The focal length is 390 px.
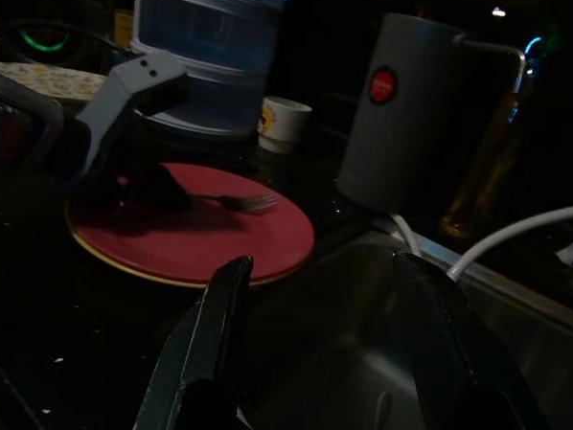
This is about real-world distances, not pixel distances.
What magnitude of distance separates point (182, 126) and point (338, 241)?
324 millimetres

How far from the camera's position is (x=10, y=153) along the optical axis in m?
0.263

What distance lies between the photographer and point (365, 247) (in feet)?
1.693

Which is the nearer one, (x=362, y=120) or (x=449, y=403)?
(x=449, y=403)

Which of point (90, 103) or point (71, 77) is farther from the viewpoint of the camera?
point (71, 77)

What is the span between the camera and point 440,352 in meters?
0.078

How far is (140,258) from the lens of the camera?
0.947ft

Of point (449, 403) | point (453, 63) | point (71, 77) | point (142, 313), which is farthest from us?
point (71, 77)

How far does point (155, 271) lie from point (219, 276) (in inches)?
7.63

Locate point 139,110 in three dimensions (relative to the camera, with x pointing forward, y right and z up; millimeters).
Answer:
(302, -115, 82)

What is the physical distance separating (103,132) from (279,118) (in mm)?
380

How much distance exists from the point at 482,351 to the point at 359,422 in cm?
49.7

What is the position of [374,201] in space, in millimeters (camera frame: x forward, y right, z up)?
(537, 123, 20)

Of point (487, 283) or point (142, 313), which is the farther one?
point (487, 283)

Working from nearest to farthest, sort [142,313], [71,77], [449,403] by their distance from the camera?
[449,403]
[142,313]
[71,77]

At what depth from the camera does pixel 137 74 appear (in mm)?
295

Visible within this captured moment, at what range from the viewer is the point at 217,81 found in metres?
0.598

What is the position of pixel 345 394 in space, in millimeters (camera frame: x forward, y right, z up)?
(528, 81, -245)

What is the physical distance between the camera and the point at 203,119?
63.0 centimetres

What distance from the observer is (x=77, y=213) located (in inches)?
12.31

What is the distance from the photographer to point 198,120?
62.8 centimetres

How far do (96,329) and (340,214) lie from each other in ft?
1.107

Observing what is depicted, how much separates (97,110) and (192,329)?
0.887ft
